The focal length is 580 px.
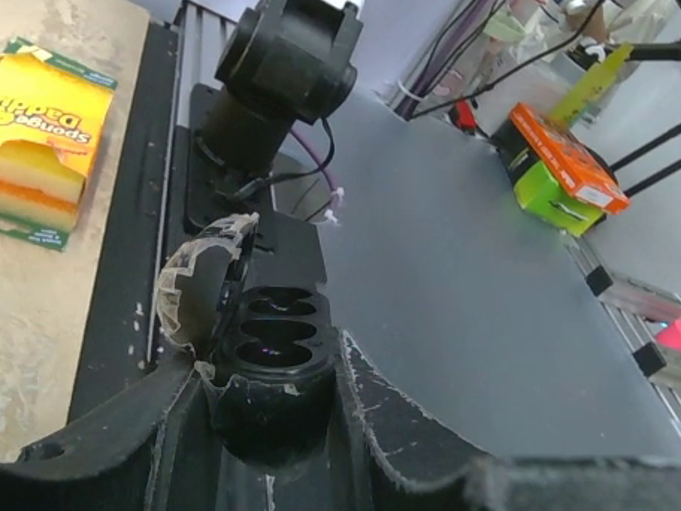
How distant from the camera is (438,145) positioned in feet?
2.51

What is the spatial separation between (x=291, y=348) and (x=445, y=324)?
14.98 inches

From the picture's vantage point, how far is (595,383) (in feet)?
1.83

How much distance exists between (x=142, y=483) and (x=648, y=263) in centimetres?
265.8

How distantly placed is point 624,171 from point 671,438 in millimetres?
1955

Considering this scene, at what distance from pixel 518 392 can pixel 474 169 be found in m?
0.38

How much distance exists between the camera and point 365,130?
0.67 meters

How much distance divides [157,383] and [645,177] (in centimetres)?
244.2

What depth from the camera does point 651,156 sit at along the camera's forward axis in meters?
2.21

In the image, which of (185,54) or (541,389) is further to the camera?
(185,54)

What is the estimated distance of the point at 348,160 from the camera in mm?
596

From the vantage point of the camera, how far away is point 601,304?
0.69 meters

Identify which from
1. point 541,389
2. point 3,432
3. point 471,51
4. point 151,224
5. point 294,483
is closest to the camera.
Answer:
point 3,432

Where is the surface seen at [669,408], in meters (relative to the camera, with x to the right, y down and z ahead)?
(0.332, 0.154, 0.604)

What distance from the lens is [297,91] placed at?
39.1 centimetres

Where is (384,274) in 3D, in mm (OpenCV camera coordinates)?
(36, 15, 489)

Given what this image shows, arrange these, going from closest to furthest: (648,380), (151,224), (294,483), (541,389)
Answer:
(294,483), (151,224), (541,389), (648,380)

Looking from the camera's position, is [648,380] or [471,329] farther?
[648,380]

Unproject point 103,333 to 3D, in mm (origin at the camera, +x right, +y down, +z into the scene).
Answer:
(-130, 43, 313)

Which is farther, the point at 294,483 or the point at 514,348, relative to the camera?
the point at 514,348

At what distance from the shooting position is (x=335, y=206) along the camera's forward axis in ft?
1.69

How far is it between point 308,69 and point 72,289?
20.2 centimetres

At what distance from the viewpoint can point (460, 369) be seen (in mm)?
456
